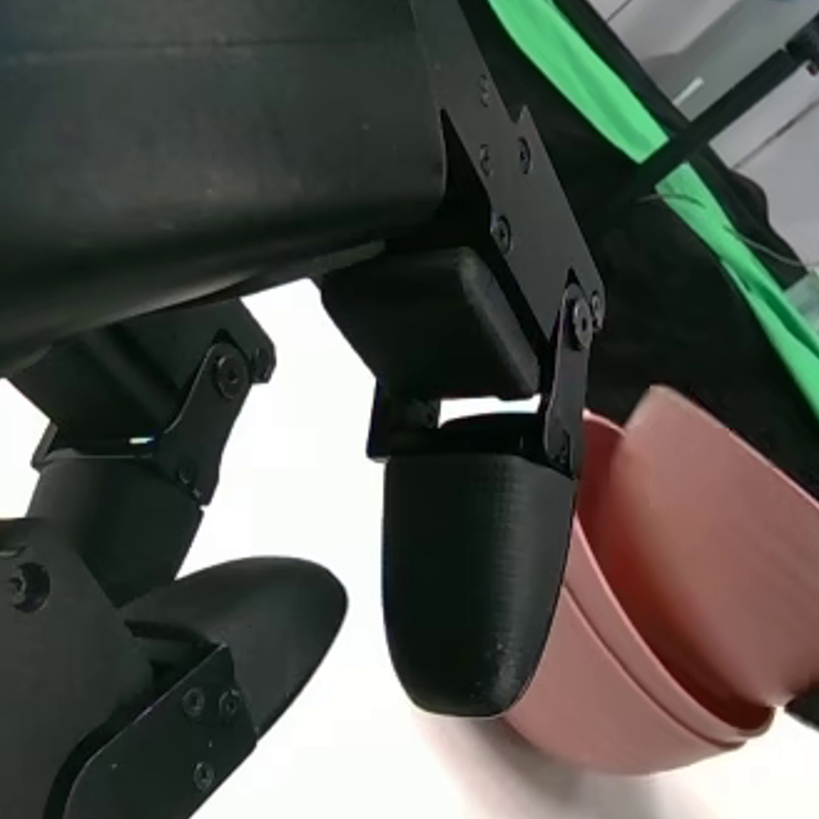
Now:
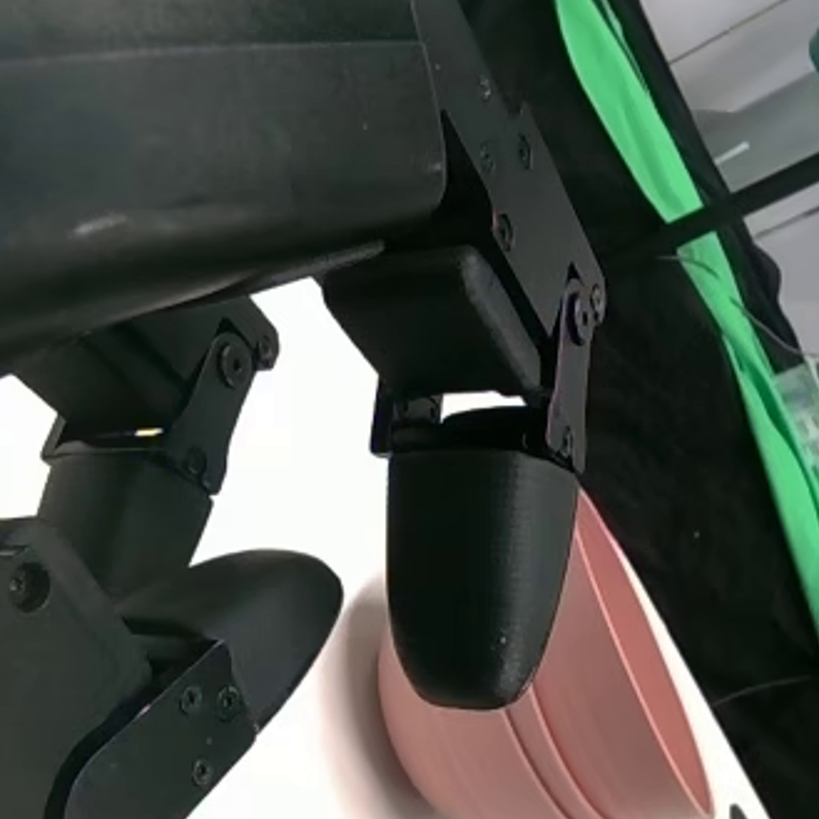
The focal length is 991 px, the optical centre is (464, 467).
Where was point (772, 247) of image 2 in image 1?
[752, 172]
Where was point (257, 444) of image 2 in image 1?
[285, 438]
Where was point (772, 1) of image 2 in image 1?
out of view
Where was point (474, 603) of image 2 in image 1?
moved
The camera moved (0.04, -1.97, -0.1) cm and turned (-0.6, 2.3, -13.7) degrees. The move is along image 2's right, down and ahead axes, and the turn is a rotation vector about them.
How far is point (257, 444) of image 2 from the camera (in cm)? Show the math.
In image 1: (285, 438)
Lens distortion: small
Without the rotation = (285, 438) rotated by (0.6, -2.3, 13.7) degrees = (257, 381)
Disparity in y = 381 − 444 = -63 px
Pixels from centre = 381 − 467 = -86 px
Depth = (focal length × move down − pixels from centre × move ahead) / disparity = (991 × (-1.97) − (-86) × (-0.1)) / (-63) = (-1952.27 − 8.6) / (-63) = -1960.87 / (-63) = 31.1 cm
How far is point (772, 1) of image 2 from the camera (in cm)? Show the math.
In image 1: out of view, so can't triangulate
Depth ≈ 195.7 cm
